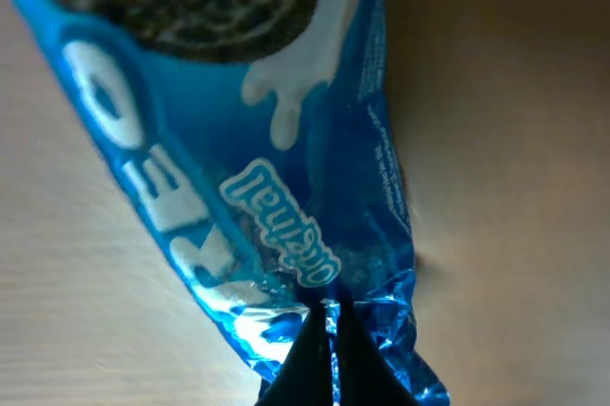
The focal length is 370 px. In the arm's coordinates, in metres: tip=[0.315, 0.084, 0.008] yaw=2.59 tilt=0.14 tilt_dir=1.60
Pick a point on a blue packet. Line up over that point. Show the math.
Blue packet: pixel (228, 103)
Going straight down, the gripper lands at: (316, 281)
Error right in the picture ~ -0.018 m
Error up in the picture ~ 0.056 m
Picture right, in the arm's axes = (cos(yaw), sin(yaw)) = (cos(2.59), sin(2.59)) = (-0.852, 0.524)
Picture up, in the arm's axes = (-sin(yaw), cos(yaw)) = (-0.524, -0.852)
Move = error right * picture right + error up * picture up = -0.018 * (-0.852, 0.524) + 0.056 * (-0.524, -0.852) = (-0.014, -0.057) m
Target = tip + move = (0.315, 0.084) + (-0.014, -0.057) = (0.301, 0.027) m
Distance to move = sqrt((-0.014)**2 + (-0.057)**2) = 0.059 m
Lined up before moving (within 0.02 m)? 0.059 >= 0.02, so no
